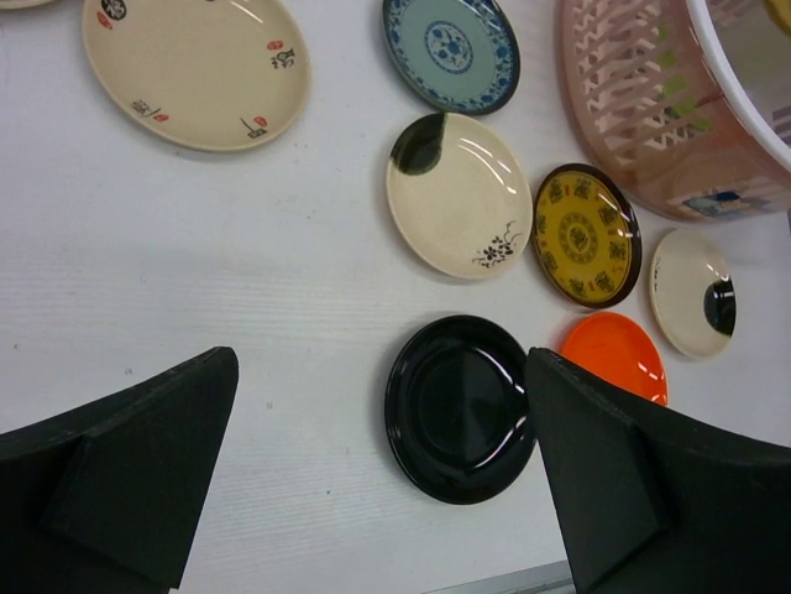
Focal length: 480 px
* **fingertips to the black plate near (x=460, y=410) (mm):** 262
